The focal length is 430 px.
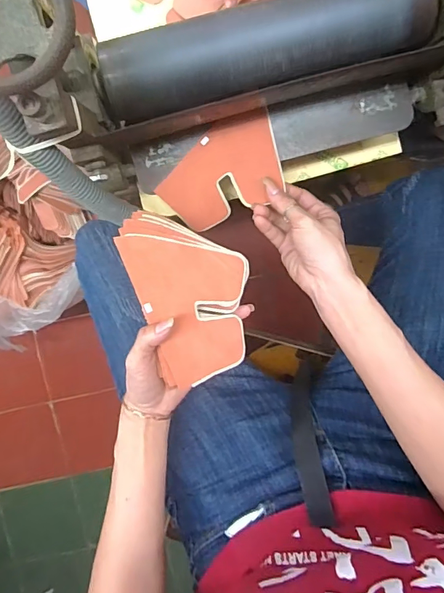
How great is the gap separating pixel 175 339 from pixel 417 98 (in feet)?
1.159

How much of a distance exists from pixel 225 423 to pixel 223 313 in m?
0.124

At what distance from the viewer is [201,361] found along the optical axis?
0.422 metres

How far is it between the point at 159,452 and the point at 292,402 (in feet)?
0.501

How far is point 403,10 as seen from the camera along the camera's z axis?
13.60 inches

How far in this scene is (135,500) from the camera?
0.422 m

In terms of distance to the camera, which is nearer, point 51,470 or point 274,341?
point 274,341

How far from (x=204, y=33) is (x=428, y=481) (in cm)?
42.7

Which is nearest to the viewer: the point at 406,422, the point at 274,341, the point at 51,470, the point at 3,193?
the point at 406,422

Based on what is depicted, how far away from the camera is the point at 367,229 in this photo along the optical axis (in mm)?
761

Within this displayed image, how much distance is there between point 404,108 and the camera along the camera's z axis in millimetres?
435

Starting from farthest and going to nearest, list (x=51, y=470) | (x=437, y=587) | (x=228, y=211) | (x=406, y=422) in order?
(x=51, y=470)
(x=228, y=211)
(x=406, y=422)
(x=437, y=587)

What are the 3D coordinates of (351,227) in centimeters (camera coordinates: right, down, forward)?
(22.8, -13.3, 77.8)

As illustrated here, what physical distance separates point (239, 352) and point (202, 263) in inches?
3.93

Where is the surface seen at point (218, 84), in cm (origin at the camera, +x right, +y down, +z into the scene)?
(-0.3, -19.6, 36.1)

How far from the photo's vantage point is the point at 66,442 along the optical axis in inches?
45.27

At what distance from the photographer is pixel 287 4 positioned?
339 millimetres

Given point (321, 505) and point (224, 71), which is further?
point (321, 505)

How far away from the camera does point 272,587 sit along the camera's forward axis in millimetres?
314

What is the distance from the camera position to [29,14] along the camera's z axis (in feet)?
0.694

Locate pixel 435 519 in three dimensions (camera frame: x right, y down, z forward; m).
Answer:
(0.169, 0.171, 0.405)

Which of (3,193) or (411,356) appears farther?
(3,193)

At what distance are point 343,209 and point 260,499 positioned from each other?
1.708ft
